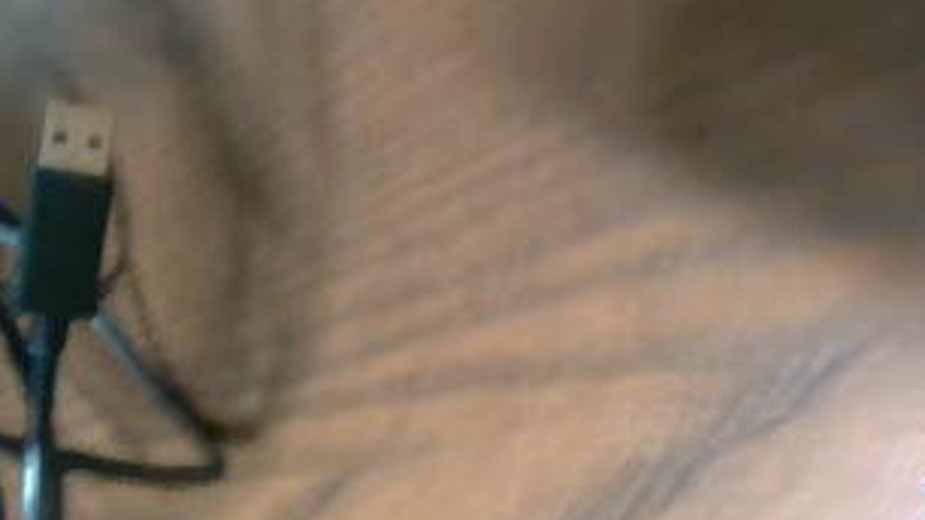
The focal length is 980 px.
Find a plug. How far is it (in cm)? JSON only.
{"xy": [64, 225], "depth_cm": 17.4}
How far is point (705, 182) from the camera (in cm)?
15.0
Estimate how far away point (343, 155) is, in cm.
20.8
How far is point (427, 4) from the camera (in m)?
0.189
